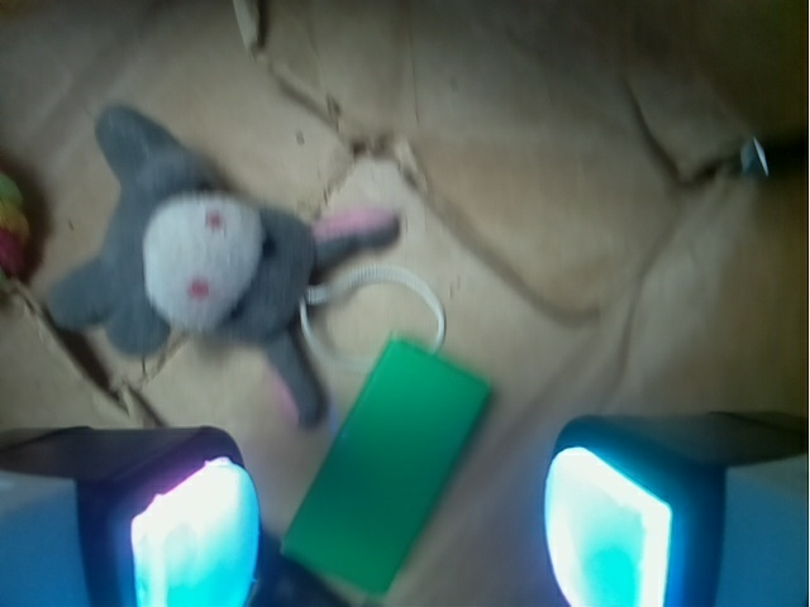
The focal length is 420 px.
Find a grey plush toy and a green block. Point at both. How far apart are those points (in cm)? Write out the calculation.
Grey plush toy: at (195, 258), depth: about 8.5 cm
Green block: at (361, 517), depth: about 10.1 cm
Gap in the image plane: about 7.0 cm
Depth gap = 10.1 - 8.5 = 1.6 cm
Distance = sqrt(gap in the image plane^2 + depth gap^2) = sqrt(7.0^2 + 1.6^2) = 7.2 cm
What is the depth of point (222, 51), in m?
0.127
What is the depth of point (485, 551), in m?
0.108
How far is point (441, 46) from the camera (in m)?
0.121
